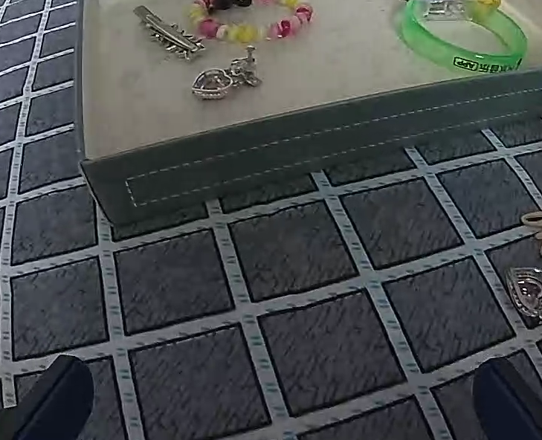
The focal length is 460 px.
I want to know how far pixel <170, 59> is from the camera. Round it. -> 9 in from the camera.
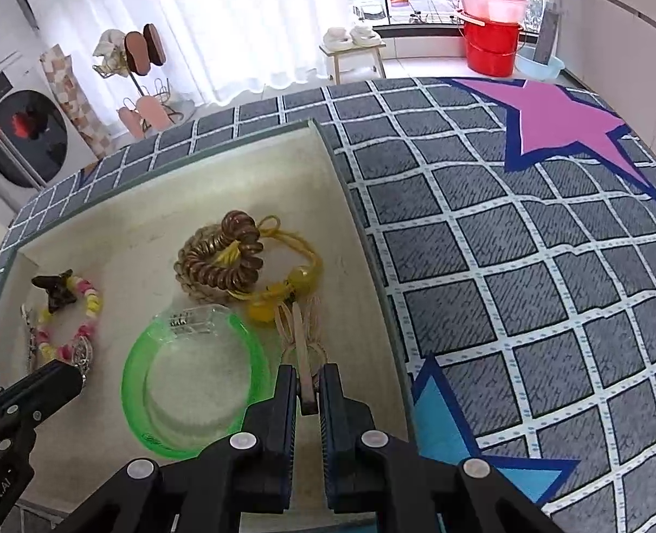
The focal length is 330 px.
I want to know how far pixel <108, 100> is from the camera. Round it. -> 56 in from the camera.
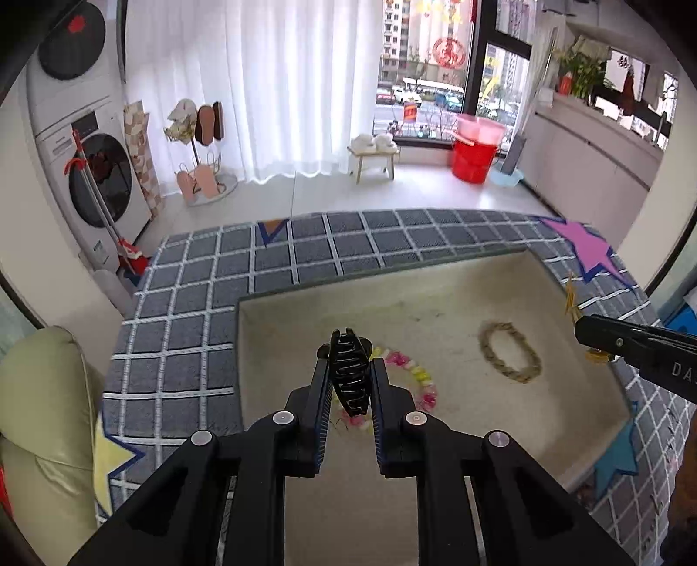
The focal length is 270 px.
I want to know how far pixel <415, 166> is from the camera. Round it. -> 68 in from the camera.
